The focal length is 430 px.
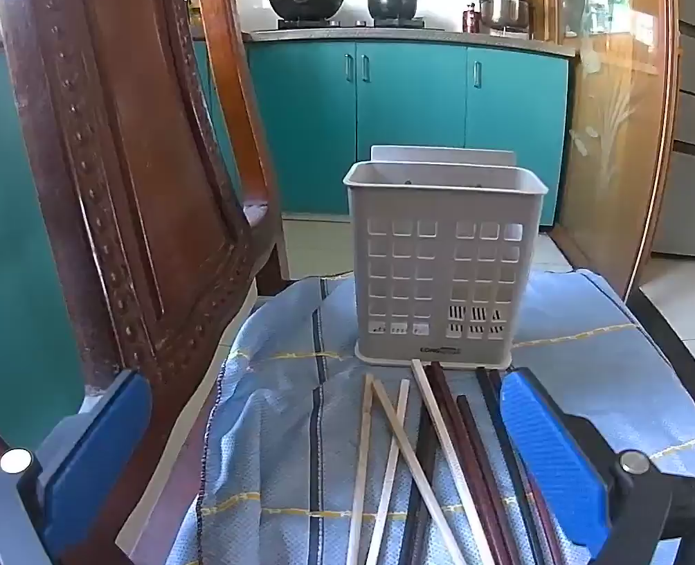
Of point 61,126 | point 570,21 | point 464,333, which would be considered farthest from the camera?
point 570,21

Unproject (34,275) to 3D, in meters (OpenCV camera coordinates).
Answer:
(-0.515, -0.003, 0.566)

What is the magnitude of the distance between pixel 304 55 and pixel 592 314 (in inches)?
56.86

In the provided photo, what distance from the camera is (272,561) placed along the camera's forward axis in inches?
7.98

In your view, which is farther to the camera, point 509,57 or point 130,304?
point 509,57

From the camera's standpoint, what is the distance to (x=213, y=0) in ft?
1.10

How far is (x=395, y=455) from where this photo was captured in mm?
273

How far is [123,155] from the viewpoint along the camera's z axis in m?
0.21

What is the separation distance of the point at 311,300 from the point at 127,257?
246 millimetres

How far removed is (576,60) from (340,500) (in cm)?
172.6

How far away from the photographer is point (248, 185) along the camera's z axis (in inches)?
17.22

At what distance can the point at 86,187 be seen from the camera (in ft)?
0.59

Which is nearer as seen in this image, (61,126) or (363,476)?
(61,126)

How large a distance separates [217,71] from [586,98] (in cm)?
144.2

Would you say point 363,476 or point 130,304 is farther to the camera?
point 363,476

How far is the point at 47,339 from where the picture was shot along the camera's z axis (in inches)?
22.89

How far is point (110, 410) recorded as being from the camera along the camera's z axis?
0.08m

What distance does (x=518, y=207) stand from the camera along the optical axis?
28.4cm

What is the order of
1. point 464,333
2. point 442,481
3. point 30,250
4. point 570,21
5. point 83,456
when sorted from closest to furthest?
point 83,456 → point 442,481 → point 464,333 → point 30,250 → point 570,21

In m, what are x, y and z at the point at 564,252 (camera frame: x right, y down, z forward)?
(0.860, -0.107, 1.530)

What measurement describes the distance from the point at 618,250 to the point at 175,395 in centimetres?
129.9

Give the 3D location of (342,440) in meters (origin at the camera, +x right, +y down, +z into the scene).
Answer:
(-0.003, 0.113, 0.290)

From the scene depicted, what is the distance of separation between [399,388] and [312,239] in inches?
51.98
